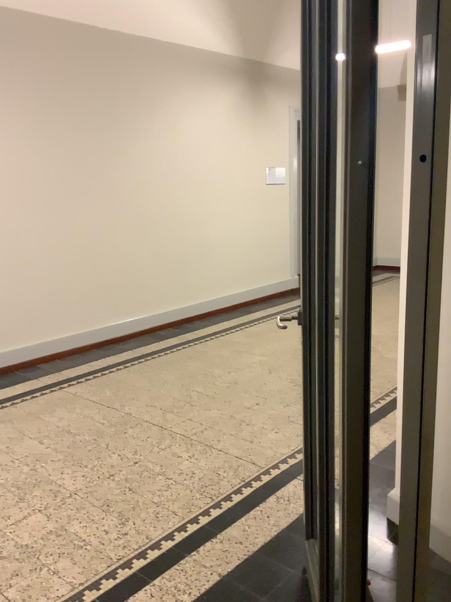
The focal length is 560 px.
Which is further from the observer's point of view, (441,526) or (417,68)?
(441,526)

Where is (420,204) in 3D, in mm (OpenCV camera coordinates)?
(394, -194, 1123)

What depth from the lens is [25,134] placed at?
4.79 m

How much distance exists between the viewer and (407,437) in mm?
1263

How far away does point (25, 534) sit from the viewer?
98.7 inches

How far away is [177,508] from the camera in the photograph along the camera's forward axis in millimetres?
2697

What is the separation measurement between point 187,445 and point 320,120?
2.22 m

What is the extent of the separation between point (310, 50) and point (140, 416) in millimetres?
2797

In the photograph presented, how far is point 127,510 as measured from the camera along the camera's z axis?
268 centimetres

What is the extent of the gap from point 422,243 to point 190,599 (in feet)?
5.36

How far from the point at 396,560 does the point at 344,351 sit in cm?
53

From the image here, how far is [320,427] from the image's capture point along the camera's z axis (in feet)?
6.90

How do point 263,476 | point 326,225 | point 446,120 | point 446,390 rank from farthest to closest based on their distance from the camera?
point 263,476 → point 326,225 → point 446,390 → point 446,120

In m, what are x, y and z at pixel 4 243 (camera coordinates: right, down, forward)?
(-1.87, -0.48, 4.70)

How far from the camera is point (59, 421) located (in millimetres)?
3731

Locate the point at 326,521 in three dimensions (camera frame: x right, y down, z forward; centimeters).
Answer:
(37, 81, 204)

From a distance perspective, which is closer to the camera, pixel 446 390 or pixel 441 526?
pixel 446 390

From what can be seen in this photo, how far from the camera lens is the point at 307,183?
194 cm

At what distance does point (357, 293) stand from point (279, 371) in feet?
11.3

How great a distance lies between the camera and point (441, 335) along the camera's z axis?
1.18 meters

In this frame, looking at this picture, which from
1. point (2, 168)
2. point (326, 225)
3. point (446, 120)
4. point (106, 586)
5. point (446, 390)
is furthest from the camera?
point (2, 168)

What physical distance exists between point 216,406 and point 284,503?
1316 millimetres
